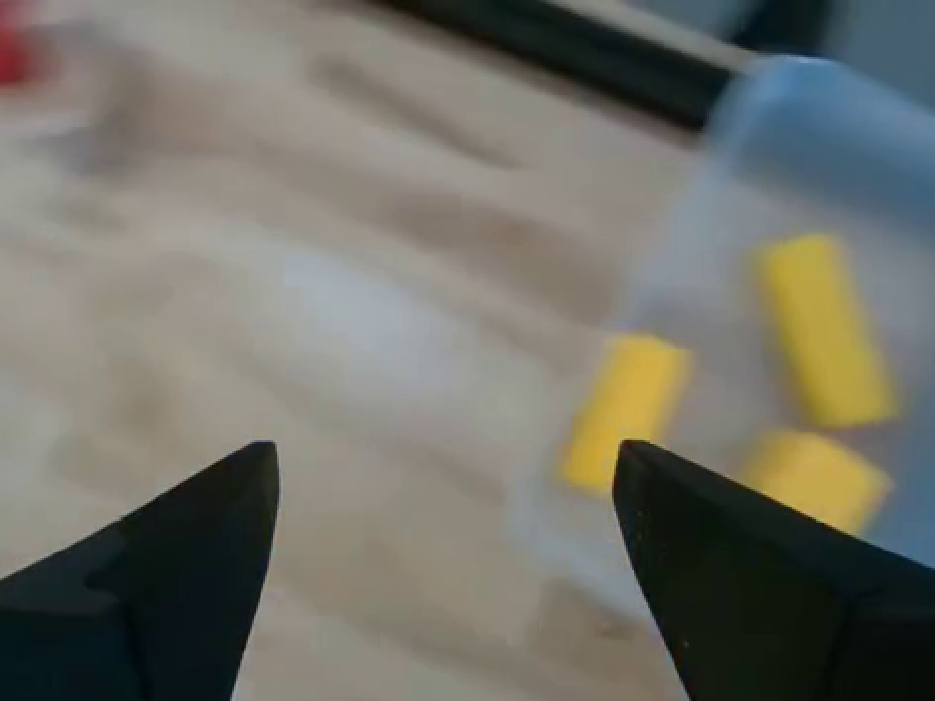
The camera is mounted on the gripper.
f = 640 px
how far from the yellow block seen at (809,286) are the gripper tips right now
0.215 meters
